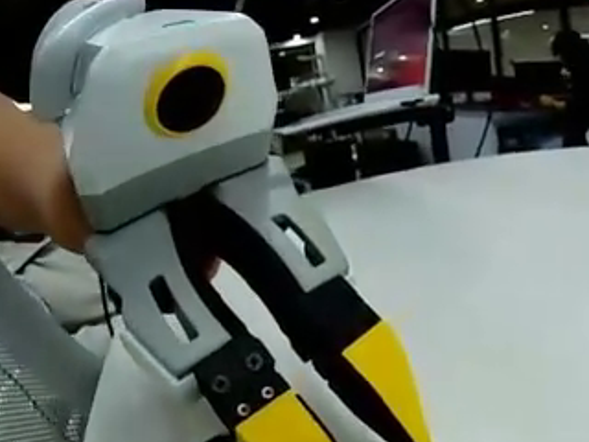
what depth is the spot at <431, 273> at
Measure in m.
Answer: The spot at <431, 273> sits about 0.269 m away.
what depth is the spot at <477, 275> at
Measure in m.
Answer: The spot at <477, 275> sits about 0.251 m away.
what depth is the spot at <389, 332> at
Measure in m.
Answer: The spot at <389, 332> sits about 0.124 m away.
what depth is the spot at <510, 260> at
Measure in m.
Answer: The spot at <510, 260> sits about 0.259 m away.
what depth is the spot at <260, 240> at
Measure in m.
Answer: The spot at <260, 240> sits about 0.143 m away.
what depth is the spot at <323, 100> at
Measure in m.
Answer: The spot at <323, 100> sits about 4.047 m away.
